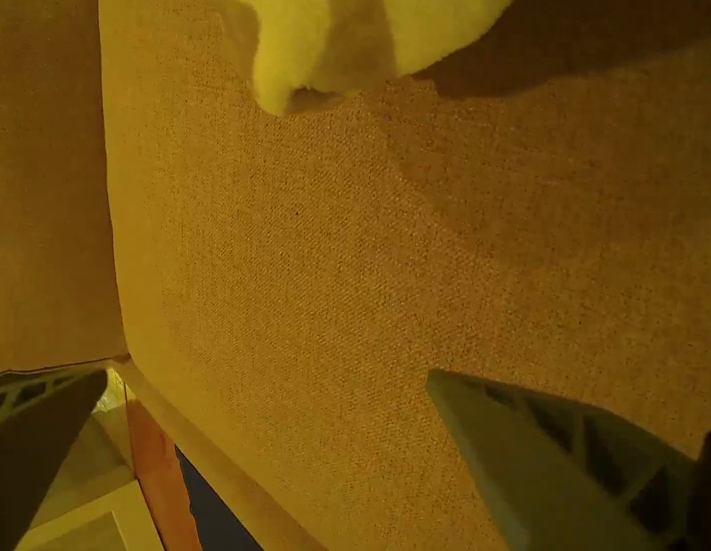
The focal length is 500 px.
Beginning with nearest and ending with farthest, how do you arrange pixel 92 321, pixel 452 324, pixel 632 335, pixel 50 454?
pixel 50 454 < pixel 632 335 < pixel 452 324 < pixel 92 321

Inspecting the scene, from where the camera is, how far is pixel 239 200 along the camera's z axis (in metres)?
0.342

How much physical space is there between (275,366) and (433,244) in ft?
0.568

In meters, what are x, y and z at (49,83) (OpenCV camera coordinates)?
(-0.336, -0.215, 0.477)

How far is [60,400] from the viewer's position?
0.273 feet

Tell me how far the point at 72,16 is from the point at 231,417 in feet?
1.510

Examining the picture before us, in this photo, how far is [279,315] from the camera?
1.132ft

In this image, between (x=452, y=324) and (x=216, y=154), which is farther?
(x=216, y=154)

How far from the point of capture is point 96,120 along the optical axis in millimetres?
511

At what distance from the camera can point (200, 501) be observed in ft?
7.583

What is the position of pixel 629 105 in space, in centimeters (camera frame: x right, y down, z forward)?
(10.2, -6.1, 18.0)

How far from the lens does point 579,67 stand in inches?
7.37

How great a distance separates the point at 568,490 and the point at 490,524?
0.739 ft

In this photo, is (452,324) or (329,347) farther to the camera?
(329,347)

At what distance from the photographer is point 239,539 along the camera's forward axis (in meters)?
2.083

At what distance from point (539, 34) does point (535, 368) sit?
0.465 ft

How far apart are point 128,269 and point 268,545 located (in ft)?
1.175

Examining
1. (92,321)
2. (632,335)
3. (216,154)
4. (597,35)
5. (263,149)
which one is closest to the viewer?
(597,35)

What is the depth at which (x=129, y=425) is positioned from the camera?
2982mm

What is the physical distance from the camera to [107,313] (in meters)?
0.638

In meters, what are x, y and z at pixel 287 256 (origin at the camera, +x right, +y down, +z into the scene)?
(-0.042, -0.011, 0.324)

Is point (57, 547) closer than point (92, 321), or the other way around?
point (92, 321)

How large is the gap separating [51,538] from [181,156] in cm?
331.3
